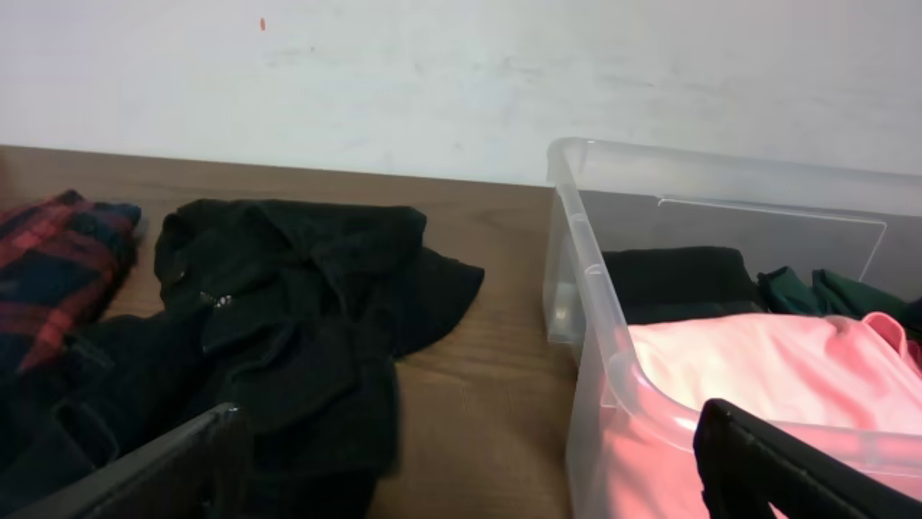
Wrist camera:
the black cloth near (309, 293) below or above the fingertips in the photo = above
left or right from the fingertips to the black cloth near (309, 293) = left
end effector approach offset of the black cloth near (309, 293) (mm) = 179
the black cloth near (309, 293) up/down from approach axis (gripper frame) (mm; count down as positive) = 73
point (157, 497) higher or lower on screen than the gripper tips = lower
